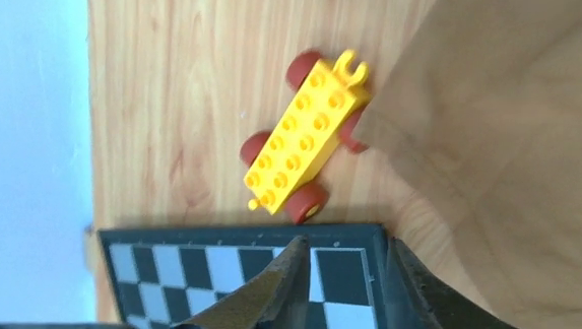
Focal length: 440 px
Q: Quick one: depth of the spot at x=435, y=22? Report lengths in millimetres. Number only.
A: 221
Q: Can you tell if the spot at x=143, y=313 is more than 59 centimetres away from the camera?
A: no
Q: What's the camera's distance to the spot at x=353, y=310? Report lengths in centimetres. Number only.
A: 25.9
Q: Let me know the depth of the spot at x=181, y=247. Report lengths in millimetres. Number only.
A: 360
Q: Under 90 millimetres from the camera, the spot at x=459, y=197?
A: no
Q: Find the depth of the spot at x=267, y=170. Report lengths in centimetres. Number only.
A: 27.4
